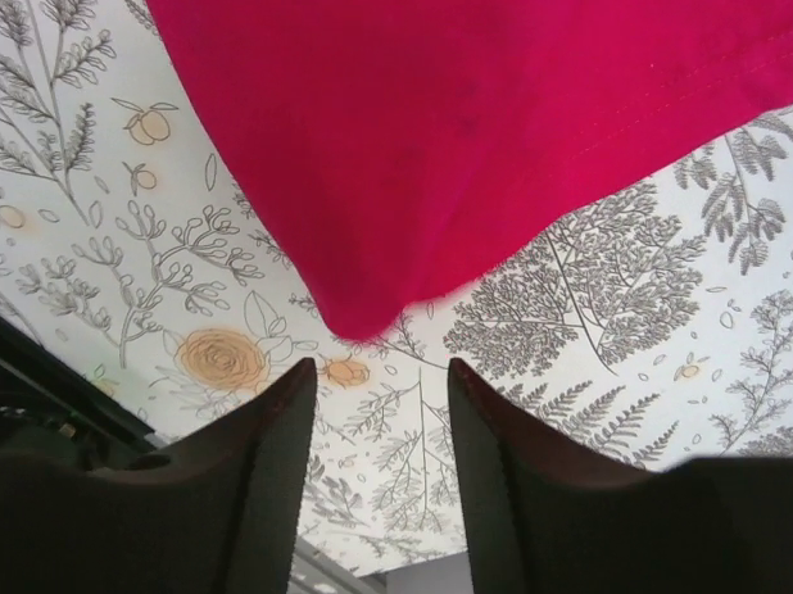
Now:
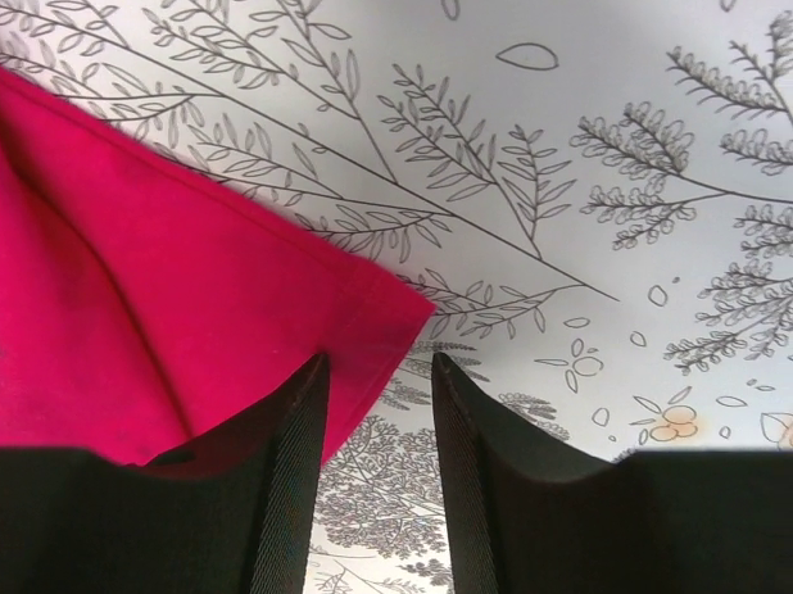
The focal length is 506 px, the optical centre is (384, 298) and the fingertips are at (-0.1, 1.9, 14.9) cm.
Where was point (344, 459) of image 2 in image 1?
[570, 231]
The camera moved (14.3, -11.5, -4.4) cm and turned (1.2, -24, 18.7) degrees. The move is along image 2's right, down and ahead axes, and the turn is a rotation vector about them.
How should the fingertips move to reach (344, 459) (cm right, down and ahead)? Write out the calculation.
In image 1: (570, 231)
Lens distortion: small
With the camera's turn undone = (570, 231) rotated by (-1.2, 24, -18.7) degrees = (825, 111)
Parallax in x = 825 − 344 = 481 px
Pixels from centre = 825 − 384 = 441 px
Depth = (focal length × move right − pixels from centre × move ahead) ÷ parallax = (506 × 14.3 − 441 × (-4.4)) ÷ 481 = (7235.8 − (-1940.4)) ÷ 481 = 9176.2 ÷ 481 = 19.1 cm
Right of the camera = (x − centre x) × depth ÷ focal length = (344 − 384) × 19.1 ÷ 506 = -1.5 cm
Down from the camera = (y − centre y) × depth ÷ focal length = (459 − 298) × 19.1 ÷ 506 = 6.1 cm
From the fingertips = (right, down, depth) − fingertips = (-1.5, 6.1, 19.1) − (-0.1, 1.9, 14.9) = (-1.4, 4.2, 4.2) cm
Is that point where the fingertips would close? no
